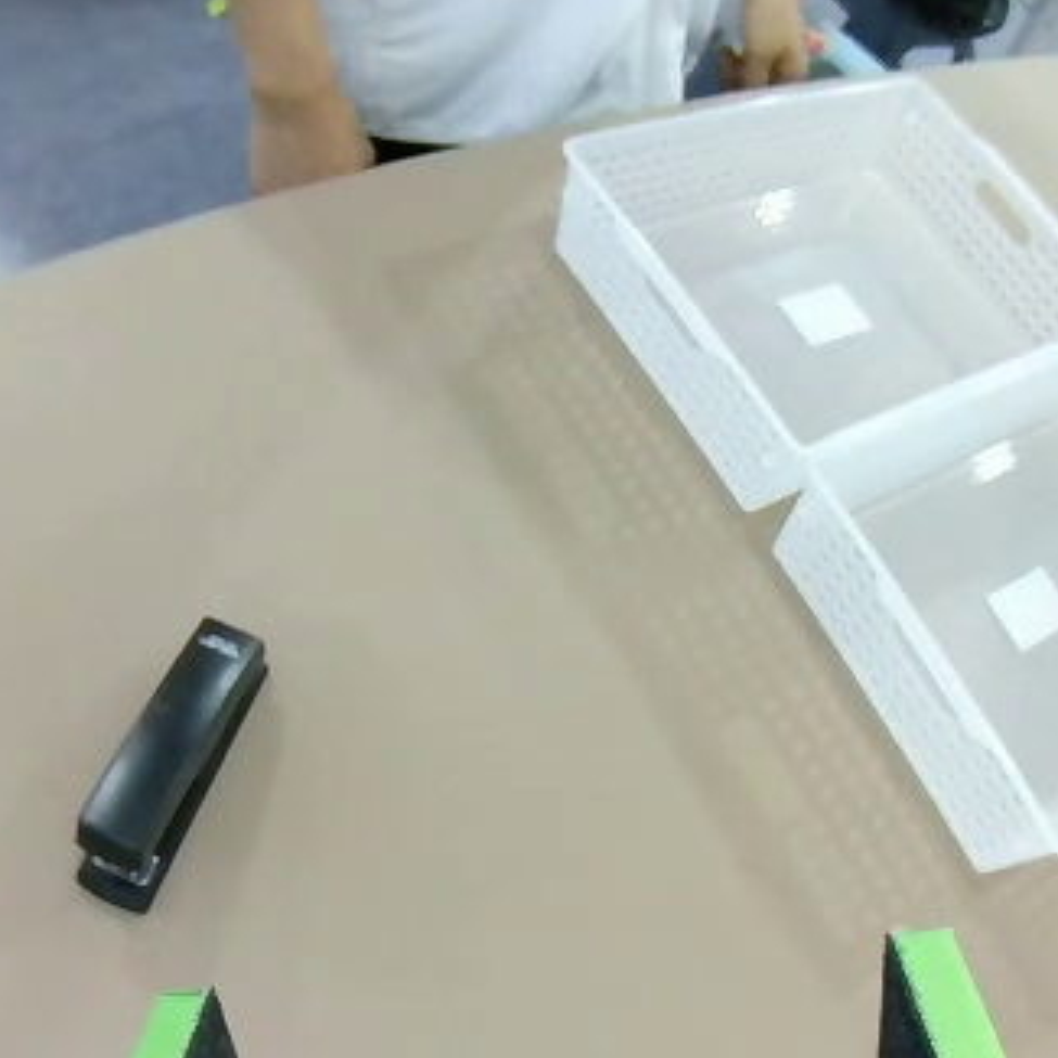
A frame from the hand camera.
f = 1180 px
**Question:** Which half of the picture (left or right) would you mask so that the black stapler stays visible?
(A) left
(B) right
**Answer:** (B)

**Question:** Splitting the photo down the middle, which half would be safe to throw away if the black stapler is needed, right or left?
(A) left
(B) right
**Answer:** (B)

